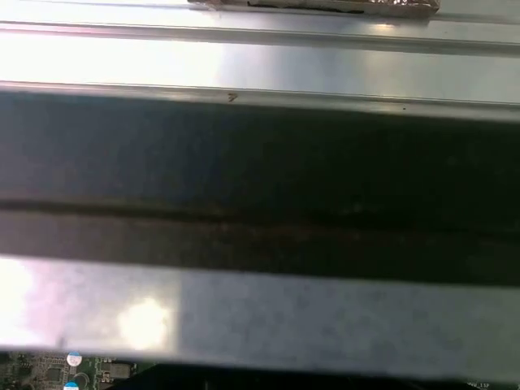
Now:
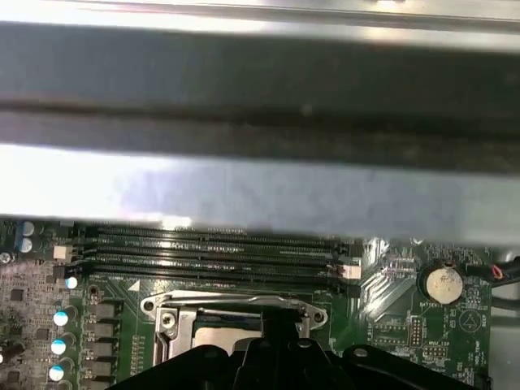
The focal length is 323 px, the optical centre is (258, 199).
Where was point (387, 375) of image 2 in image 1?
out of view
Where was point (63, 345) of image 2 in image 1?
[76, 388]
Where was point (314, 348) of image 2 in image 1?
out of view
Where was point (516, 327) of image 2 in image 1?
out of view
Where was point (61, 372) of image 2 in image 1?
out of view
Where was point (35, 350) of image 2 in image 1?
out of view
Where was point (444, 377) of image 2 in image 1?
on the gripper
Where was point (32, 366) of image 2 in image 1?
out of view
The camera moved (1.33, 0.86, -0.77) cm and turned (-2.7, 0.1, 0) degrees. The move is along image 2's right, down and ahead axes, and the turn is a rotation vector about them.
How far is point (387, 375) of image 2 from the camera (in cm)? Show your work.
Match in image 1: out of view, so can't triangulate
Depth ≈ 10.0 cm
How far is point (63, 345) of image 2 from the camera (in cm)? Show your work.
Match in image 1: (76, 388)
Lens distortion: small
With the camera's turn undone = (76, 388) rotated by (2.7, -0.1, 0) degrees = (80, 368)
Disparity in y = 368 - 345 = 23 px
Pixels from centre = 368 - 199 = 169 px
Depth = (focal length · move down - pixels from centre · move ahead) / disparity = (323 · 0.86 - 169 · (-0.77)) / 23 = (277.78 - (-130.13)) / 23 = 407.91 / 23 = 17.7 cm
